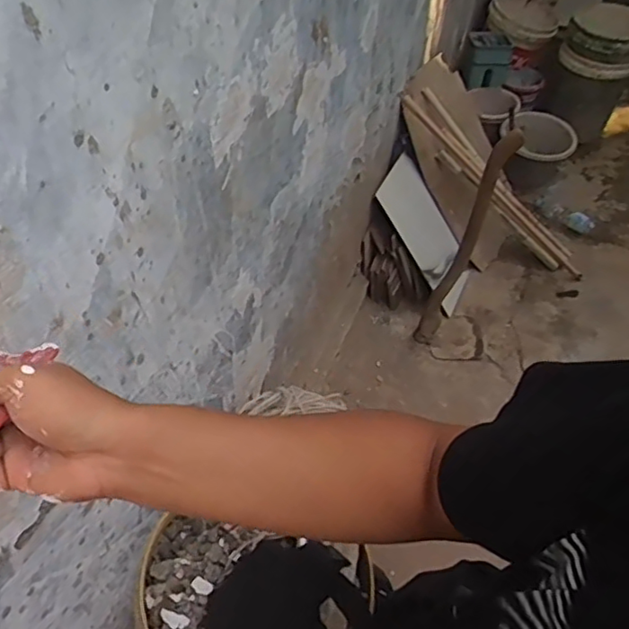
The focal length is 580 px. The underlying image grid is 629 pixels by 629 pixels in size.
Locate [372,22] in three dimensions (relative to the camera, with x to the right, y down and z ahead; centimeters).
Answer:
(13.5, -67.9, 135.9)

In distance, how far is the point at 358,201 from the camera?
1.75 m

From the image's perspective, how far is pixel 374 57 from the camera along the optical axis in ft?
4.73

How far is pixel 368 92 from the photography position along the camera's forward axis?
1472 millimetres

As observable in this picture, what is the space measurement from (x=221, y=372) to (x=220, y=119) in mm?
445

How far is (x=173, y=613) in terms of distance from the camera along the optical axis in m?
0.75

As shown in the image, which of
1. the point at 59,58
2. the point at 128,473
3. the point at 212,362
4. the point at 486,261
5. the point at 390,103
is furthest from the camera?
the point at 486,261

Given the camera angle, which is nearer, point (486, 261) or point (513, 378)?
point (513, 378)

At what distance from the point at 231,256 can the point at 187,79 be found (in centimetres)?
31.3

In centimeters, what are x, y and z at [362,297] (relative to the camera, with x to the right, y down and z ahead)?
(16.6, -5.7, 201.6)

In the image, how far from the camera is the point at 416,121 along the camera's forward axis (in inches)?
75.79

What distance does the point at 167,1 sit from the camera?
0.60m

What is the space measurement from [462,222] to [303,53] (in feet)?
4.34

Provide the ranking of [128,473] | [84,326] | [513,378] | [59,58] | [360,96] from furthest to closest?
[513,378] > [360,96] > [84,326] > [59,58] > [128,473]

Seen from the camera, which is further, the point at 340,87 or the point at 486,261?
the point at 486,261

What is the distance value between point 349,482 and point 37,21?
41.6 centimetres

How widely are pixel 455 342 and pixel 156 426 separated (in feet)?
5.75

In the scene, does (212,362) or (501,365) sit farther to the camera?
(501,365)

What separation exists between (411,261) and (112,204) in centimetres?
147.9

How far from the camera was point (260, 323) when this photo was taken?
115.4 cm

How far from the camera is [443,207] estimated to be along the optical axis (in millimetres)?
2148

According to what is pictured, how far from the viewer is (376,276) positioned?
2.02m

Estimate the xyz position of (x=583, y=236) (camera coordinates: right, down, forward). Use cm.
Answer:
(113.7, -32.8, 247.1)
